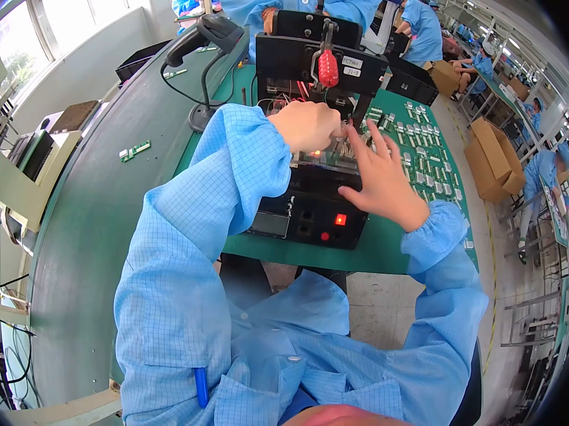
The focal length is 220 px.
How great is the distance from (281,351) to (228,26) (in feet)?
1.881

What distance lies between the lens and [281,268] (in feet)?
3.657

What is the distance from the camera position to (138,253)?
18.9 cm

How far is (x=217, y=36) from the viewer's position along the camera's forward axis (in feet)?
0.923

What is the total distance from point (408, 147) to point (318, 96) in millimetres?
423

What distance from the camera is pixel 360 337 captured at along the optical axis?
99.8 cm

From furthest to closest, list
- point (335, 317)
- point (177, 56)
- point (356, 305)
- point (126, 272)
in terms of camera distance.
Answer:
point (356, 305)
point (335, 317)
point (177, 56)
point (126, 272)

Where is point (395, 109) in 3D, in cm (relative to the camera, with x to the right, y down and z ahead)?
(40.0, -36.2, 64.3)

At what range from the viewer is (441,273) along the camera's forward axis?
10.13 inches

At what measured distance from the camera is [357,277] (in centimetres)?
116.9

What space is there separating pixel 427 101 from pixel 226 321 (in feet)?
6.384

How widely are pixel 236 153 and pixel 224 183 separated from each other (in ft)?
0.119

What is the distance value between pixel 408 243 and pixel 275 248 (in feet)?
0.785

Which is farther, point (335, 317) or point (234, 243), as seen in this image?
point (335, 317)

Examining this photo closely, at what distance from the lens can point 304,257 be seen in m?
0.406

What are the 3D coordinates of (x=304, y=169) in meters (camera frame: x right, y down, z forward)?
(0.035, -0.075, 0.372)

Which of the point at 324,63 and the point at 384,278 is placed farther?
the point at 384,278

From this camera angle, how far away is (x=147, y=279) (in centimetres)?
18.1

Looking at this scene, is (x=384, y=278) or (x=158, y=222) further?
(x=384, y=278)

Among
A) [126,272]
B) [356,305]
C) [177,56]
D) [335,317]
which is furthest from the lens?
[356,305]

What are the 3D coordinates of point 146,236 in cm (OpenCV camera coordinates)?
(-14.0, 2.5, 19.1)

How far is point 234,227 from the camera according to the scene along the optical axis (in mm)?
266

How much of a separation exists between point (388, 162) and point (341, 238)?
0.174 m
